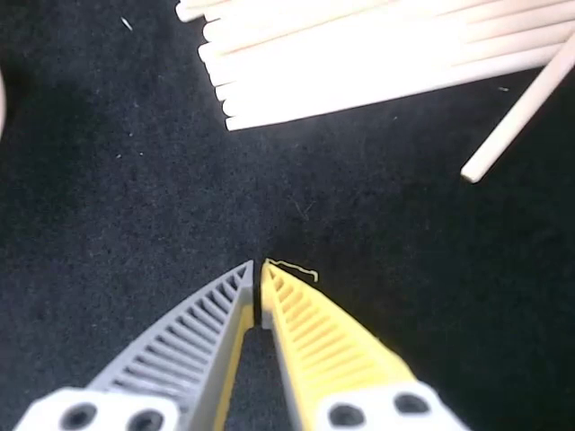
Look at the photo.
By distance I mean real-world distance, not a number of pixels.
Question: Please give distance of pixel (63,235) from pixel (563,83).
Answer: Around 16.6 cm, point to point.

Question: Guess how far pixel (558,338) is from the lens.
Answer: Approximately 11.9 cm.

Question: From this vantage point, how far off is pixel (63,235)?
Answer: About 14.0 cm from the camera.

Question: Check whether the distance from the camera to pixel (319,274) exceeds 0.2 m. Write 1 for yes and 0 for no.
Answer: 0

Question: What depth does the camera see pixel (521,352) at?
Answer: 12.0 cm or so.

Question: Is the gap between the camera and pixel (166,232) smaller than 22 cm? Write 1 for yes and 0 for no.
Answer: 1

